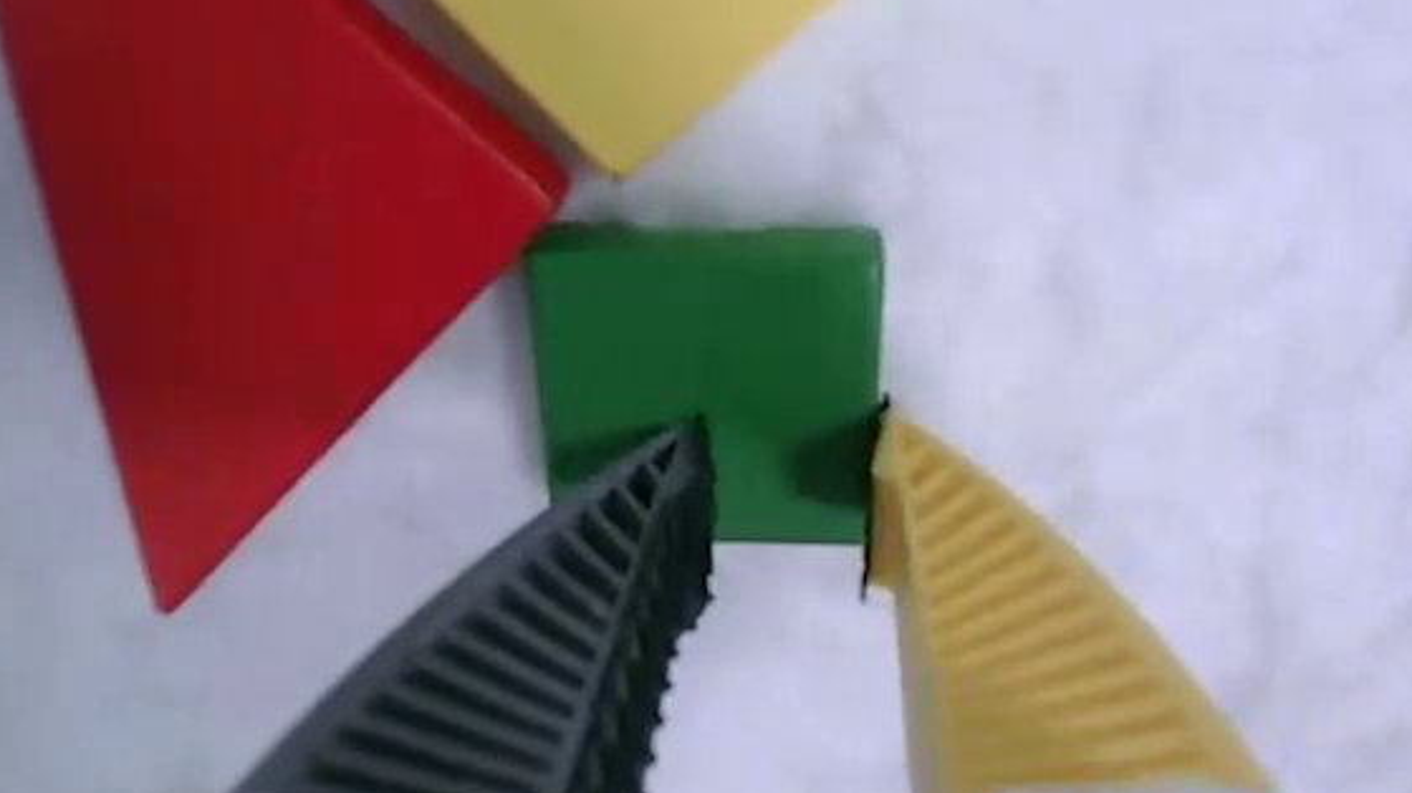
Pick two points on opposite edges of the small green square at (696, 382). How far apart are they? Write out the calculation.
True size ≈ 3.6 cm
Edges: (537, 380), (880, 386)
Size in pixels = sqrt((880 - 537)^2 + (386 - 380)^2) = 343 px
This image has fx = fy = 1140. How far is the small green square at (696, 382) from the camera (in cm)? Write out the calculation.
Distance from the camera = focal length * true size / size in pixels = 1140 * 3.6 / 343 = 12.0 cm
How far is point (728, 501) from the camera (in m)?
0.12
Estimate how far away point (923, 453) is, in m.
0.12
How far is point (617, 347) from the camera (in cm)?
11.9
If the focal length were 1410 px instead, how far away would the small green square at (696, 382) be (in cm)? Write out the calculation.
Distance from the camera = focal length * true size / size in pixels = 1410 * 3.6 / 343 = 14.8 cm
